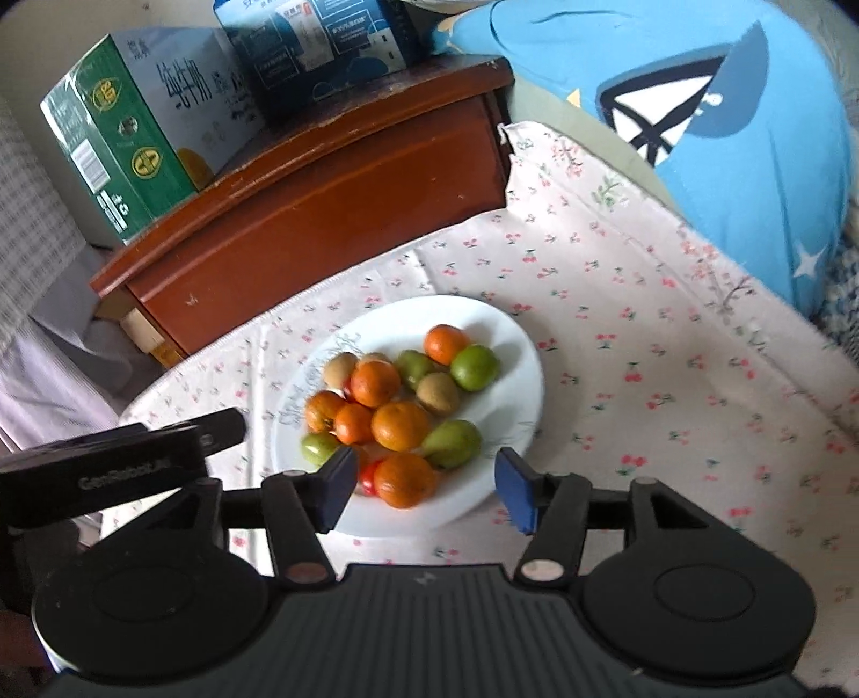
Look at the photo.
the small orange at column 445, row 340 width estimate (cm) = 2.8
the white plate at column 505, row 413 distance from the small orange at column 445, row 340 (cm) = 6.6
